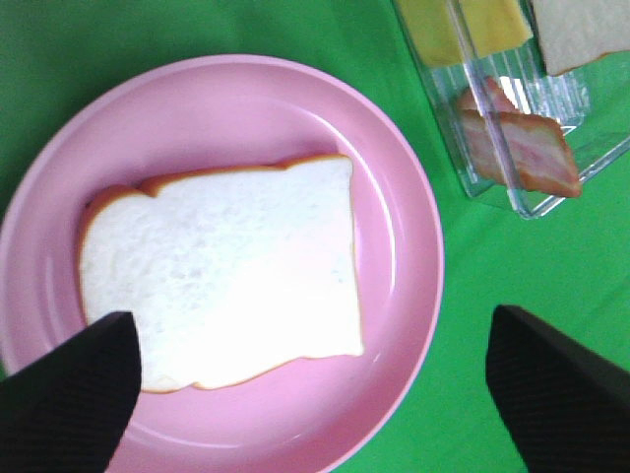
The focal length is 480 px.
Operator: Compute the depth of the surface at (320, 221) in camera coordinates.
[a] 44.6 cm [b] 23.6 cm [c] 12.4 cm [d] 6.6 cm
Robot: b
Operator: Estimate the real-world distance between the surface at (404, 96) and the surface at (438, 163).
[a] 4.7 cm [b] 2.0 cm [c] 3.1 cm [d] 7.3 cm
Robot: a
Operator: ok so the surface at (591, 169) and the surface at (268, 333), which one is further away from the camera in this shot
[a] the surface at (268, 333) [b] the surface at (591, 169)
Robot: b
